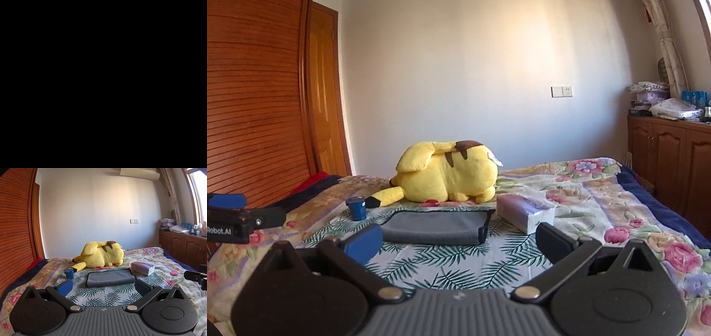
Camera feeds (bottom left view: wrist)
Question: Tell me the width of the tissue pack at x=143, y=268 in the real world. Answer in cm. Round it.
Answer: It's about 7 cm across.

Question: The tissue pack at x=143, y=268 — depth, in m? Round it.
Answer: 0.60 m from the camera.

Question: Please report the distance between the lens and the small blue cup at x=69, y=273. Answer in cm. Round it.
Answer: The depth is 60 cm.

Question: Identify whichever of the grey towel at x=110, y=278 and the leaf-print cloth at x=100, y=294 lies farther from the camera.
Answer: The grey towel is more distant.

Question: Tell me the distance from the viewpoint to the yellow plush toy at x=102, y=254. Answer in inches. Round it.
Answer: That's 33 in.

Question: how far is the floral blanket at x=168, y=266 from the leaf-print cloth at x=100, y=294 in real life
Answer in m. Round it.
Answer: Approximately 0.64 m.

